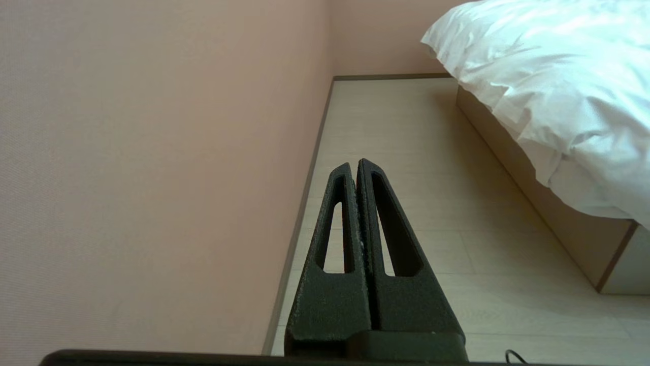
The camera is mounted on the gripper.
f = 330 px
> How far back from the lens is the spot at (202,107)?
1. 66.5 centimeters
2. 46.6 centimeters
2
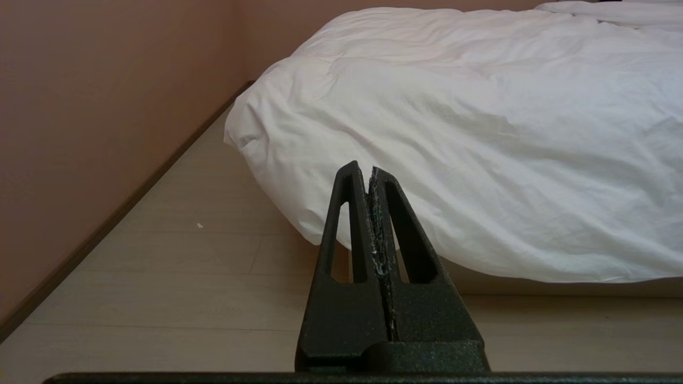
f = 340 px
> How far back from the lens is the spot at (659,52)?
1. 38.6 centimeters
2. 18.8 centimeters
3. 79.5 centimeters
3
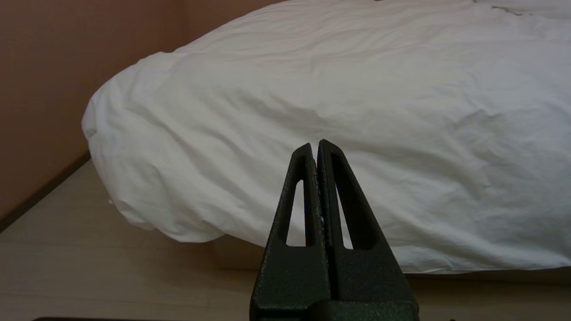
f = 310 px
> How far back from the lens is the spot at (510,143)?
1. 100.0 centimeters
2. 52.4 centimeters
2
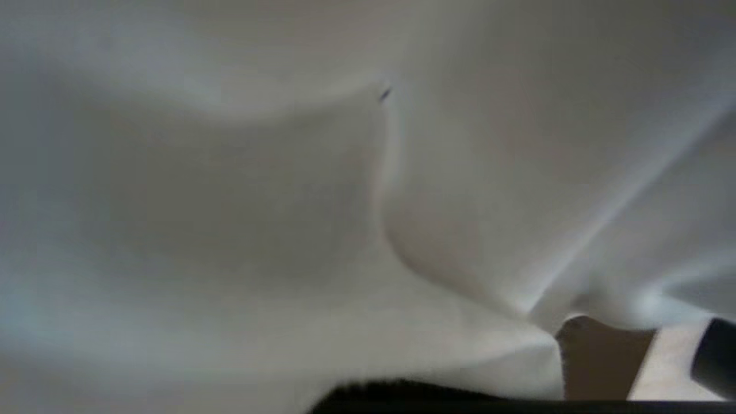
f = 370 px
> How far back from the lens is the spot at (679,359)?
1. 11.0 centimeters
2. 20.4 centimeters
1
